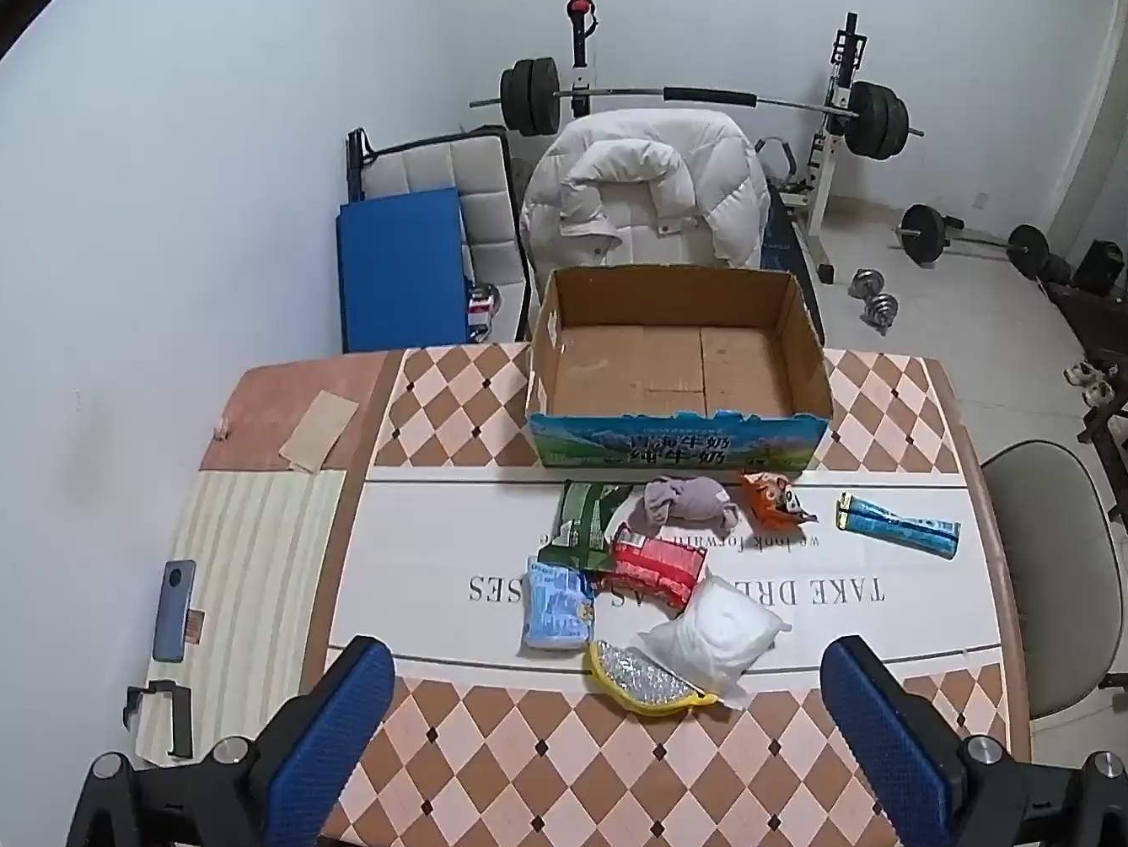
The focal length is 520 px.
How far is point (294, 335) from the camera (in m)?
0.882
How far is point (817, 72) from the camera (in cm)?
147.3
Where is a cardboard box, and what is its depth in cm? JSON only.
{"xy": [656, 364], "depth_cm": 69.0}
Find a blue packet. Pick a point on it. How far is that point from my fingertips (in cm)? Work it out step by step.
Where the fingertips would meet: pixel (606, 620), depth ≈ 13.1 cm
Blue packet: pixel (558, 593), depth ≈ 51.5 cm
Ahead = object depth - fingertip depth = 51.5 - 13.1 = 38.4 cm
Right of the fingertips ≈ -4.9 cm
Down from the fingertips ≈ 7.4 cm
Straight-line distance = sqrt(ahead^2 + right^2 + down^2) = sqrt(38.4^2 + (-4.9)^2 + 7.4^2) = 39.4 cm
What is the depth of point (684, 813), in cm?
43.4
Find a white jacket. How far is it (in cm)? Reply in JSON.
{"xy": [633, 186], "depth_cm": 104.1}
